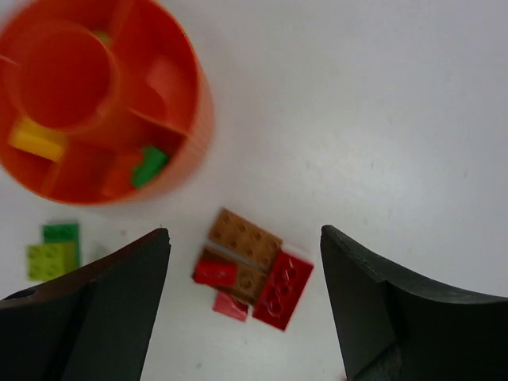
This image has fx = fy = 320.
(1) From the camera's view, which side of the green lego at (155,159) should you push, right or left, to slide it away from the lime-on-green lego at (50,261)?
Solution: left
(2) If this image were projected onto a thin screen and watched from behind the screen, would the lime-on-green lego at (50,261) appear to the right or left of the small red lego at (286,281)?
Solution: right
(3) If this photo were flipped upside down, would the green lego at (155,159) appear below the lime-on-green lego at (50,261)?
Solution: yes
